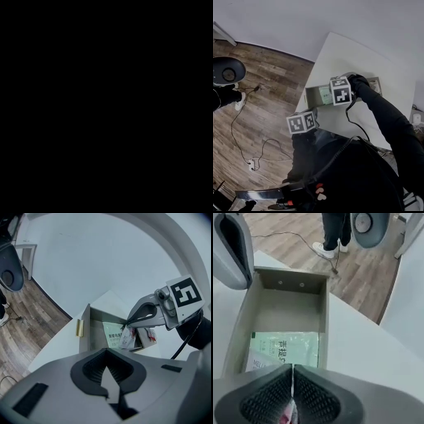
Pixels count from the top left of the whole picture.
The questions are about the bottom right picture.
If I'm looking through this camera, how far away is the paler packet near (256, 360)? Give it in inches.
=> Approximately 5.9 inches.
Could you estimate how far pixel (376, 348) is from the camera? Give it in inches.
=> Approximately 7.9 inches.
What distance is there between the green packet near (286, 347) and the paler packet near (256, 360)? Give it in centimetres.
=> Approximately 4.6 centimetres.
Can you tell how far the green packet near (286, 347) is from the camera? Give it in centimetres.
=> Approximately 16.4 centimetres.
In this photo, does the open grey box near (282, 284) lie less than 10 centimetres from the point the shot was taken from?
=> No.
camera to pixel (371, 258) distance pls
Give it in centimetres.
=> Approximately 137.2 centimetres.
